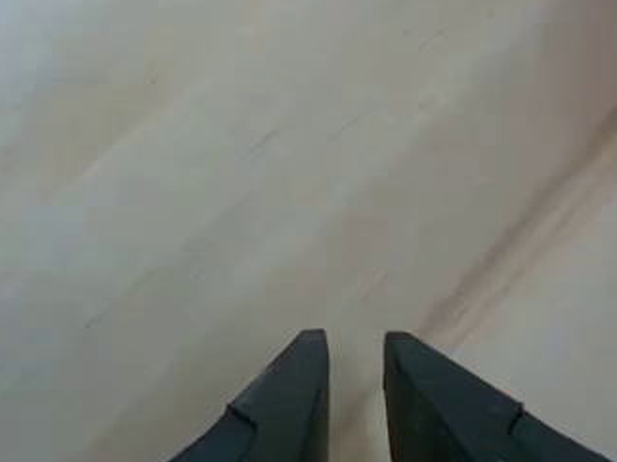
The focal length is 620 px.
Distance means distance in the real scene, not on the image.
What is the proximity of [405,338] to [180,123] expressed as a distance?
7.1cm

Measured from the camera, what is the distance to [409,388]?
0.283 feet

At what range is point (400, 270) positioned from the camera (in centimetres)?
13.3

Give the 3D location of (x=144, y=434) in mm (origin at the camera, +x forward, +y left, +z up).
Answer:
(117, 32, -39)

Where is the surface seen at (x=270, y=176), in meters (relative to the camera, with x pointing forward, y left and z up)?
(0.137, 0.008, 0.012)

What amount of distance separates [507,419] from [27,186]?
106mm

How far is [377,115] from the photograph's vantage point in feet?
0.473

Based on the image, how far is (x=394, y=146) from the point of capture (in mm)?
142

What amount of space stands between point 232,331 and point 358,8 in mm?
84

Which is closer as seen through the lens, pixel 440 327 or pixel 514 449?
pixel 514 449

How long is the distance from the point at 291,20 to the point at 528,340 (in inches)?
3.61

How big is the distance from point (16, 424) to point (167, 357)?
0.031m

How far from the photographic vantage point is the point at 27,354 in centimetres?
12.0

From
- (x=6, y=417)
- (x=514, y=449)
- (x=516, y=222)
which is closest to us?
(x=514, y=449)

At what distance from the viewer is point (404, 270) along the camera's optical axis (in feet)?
0.437

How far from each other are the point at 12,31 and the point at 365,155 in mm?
85

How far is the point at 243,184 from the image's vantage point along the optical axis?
0.444ft

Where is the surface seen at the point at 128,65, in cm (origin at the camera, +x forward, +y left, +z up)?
(14.2, 4.1, 3.8)

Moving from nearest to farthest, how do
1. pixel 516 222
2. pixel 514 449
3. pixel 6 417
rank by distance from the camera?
pixel 514 449 < pixel 6 417 < pixel 516 222

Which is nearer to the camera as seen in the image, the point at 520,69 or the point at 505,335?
the point at 505,335

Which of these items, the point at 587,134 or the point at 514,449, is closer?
the point at 514,449

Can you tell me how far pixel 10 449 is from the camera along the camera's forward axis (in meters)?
0.114

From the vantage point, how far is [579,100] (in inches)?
5.97
